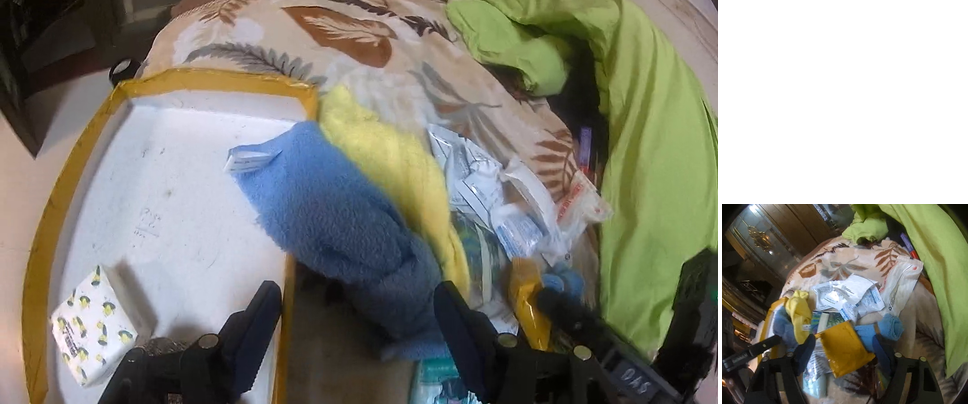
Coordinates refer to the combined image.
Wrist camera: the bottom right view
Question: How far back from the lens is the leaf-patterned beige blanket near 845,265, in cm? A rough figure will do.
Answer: 27

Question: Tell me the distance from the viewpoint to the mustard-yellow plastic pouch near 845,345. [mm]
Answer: 123

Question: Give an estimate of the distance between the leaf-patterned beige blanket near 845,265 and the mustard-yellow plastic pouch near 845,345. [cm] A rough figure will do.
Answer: 23

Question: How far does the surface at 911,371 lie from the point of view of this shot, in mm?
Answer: 53

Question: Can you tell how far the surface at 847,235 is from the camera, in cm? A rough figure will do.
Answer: 34

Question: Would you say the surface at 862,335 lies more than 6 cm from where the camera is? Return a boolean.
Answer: true

